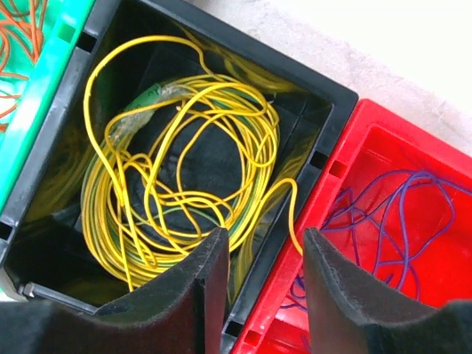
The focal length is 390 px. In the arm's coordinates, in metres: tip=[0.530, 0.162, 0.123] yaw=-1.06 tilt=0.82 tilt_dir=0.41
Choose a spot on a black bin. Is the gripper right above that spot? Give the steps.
Black bin: pixel (38, 260)
Going straight down, the gripper lands at: (251, 207)
Error right in the image ~ -0.118 m
Error up in the image ~ -0.024 m
Image right, in the arm's axes = (cos(yaw), sin(yaw)) = (cos(-1.06), sin(-1.06)) = (0.489, -0.872)
Image up, in the arm's axes = (-sin(yaw), cos(yaw)) = (0.872, 0.489)
Move = error right * image right + error up * image up = -0.118 * (0.489, -0.872) + (-0.024) * (0.872, 0.489) = (-0.079, 0.091) m
Goal = tip + move = (0.530, 0.162) + (-0.079, 0.091) = (0.451, 0.253) m
Distance to move = sqrt((-0.079)**2 + 0.091**2) = 0.121 m
Lined up (within 0.02 m)? 0.121 >= 0.02, so no
